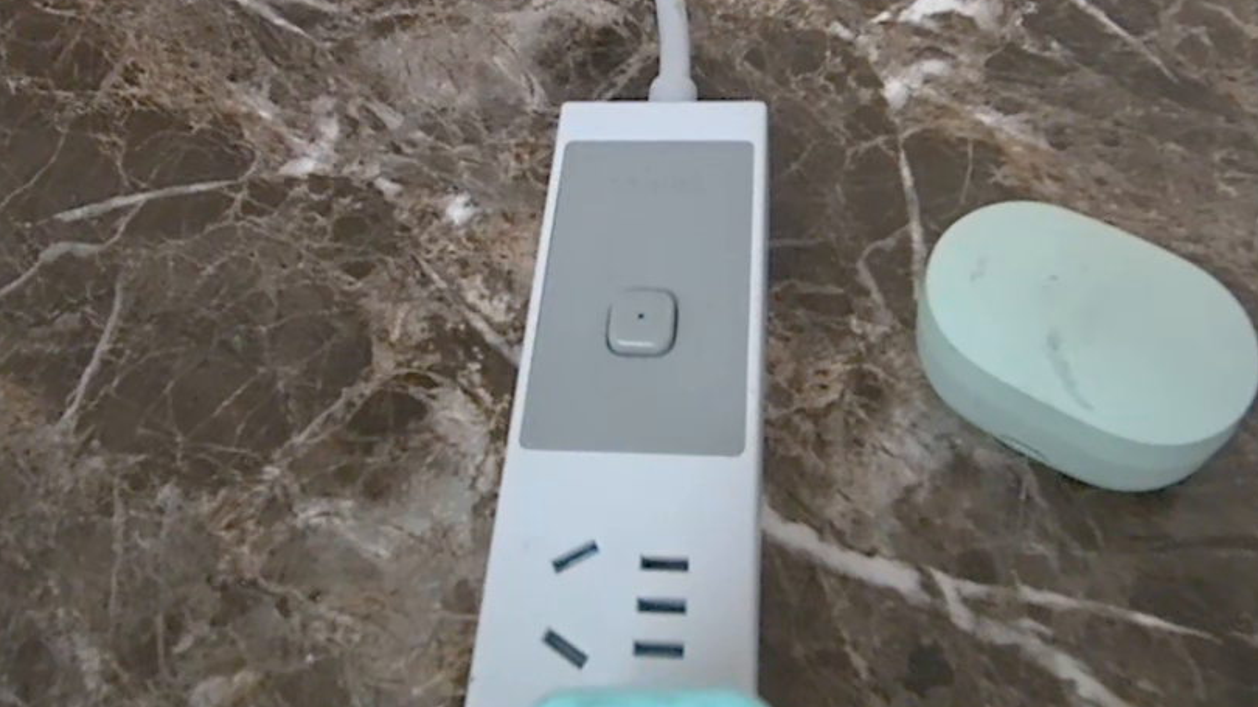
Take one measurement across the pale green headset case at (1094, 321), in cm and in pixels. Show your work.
Physical span ≈ 4.4 cm
Opposite edges: (1027, 456), (1137, 236)
Span in the image = √((1137 − 1027)² + (456 − 236)²) = 246 px
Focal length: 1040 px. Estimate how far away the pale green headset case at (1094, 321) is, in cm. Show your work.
Distance = focal length × physical span / span in the image = 1040 × 4.4 / 246 = 18.6 cm
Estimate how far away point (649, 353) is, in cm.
18.3
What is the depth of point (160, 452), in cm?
21.8
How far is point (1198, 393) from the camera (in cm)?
17.9
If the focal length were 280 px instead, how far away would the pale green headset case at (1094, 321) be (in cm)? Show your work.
Distance = focal length × physical span / span in the image = 280 × 4.4 / 246 = 5.0 cm
